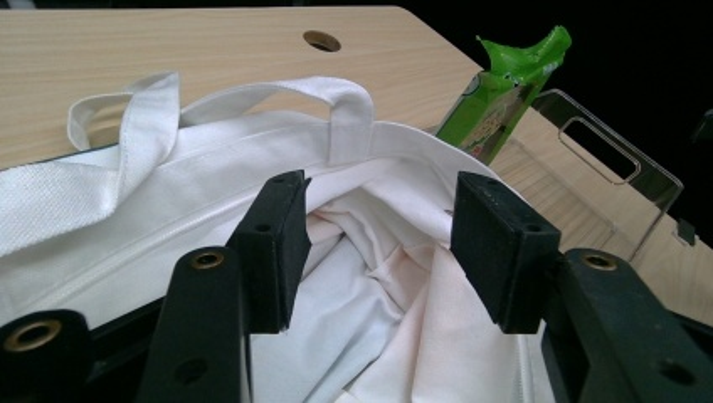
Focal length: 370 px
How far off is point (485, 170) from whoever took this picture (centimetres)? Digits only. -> 20.2
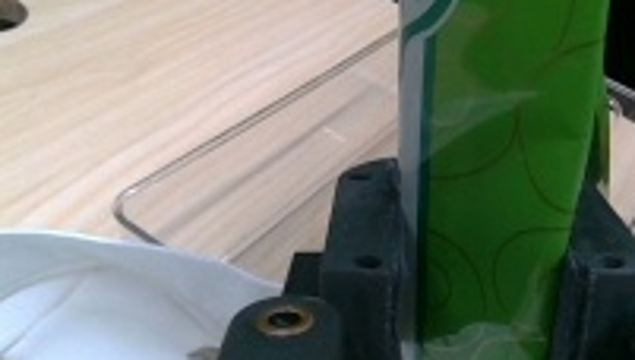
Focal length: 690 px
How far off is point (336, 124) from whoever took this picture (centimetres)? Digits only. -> 42.8
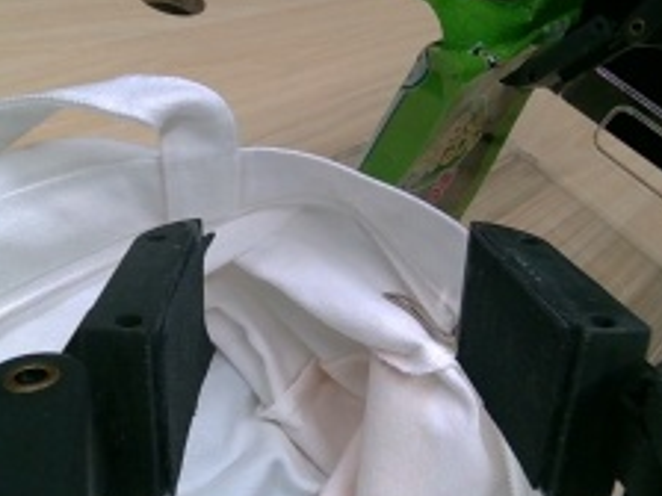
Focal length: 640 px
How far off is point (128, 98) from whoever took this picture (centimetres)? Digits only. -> 17.0
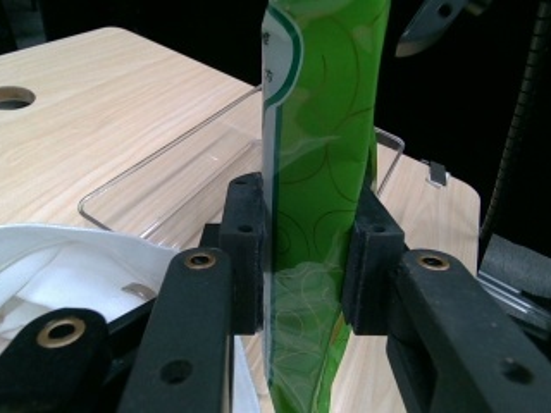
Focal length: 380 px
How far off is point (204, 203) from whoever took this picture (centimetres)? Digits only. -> 35.5
